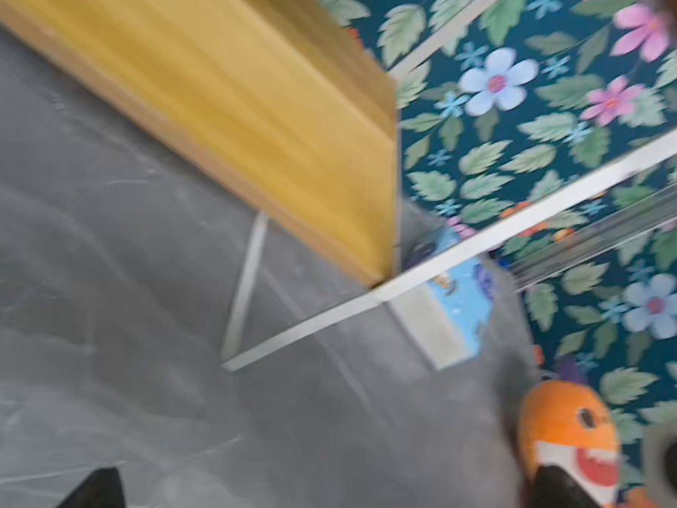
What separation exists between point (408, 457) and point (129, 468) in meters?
0.263

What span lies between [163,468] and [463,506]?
0.317 m

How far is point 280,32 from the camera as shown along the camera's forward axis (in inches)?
12.06

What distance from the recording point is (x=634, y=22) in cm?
53.3

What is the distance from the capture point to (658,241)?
761mm

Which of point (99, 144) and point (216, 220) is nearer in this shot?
point (99, 144)

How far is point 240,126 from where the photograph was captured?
0.242 m

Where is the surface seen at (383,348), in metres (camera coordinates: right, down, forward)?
(0.045, 0.088, 0.518)

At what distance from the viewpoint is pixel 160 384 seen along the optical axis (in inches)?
13.25

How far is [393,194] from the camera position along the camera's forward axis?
32.3 centimetres

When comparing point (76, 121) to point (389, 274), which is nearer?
point (389, 274)

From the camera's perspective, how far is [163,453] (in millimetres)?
321

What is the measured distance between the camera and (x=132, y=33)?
0.704 ft

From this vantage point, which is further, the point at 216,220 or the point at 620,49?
the point at 620,49

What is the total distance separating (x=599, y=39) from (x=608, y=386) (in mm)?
463

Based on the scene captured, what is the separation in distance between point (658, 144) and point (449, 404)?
410 mm

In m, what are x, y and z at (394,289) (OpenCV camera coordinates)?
(0.030, 0.017, 0.276)

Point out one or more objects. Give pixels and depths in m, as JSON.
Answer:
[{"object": "toy", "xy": [567, 439], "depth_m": 0.558}, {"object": "tissue pack", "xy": [459, 301], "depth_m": 0.544}]
